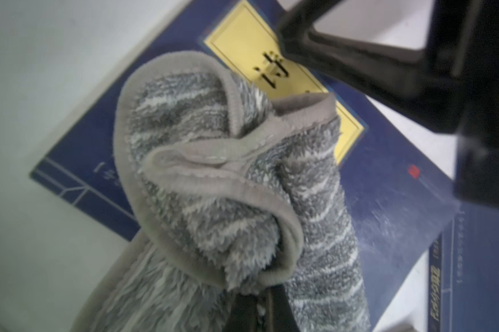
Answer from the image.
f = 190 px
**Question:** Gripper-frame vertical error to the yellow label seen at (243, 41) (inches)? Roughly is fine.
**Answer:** up by 4

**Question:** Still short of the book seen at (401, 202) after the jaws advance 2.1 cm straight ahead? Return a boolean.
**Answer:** true

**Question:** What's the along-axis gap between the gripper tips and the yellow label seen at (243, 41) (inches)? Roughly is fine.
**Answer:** 2

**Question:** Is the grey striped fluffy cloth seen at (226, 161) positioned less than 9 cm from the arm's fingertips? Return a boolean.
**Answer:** true

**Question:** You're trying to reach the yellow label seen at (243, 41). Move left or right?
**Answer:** left

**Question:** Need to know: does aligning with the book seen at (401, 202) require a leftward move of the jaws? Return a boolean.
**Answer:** false

